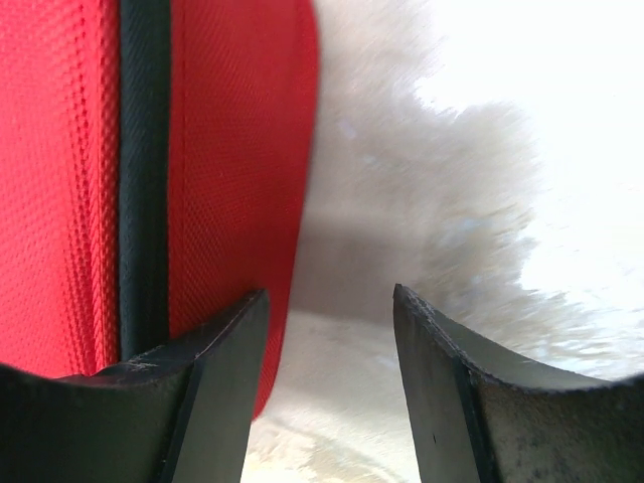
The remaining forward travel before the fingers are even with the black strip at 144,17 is 1.4 cm.
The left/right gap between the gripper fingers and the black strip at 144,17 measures 4.0 cm left.
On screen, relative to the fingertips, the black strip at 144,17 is higher.
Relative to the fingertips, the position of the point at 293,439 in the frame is lower.
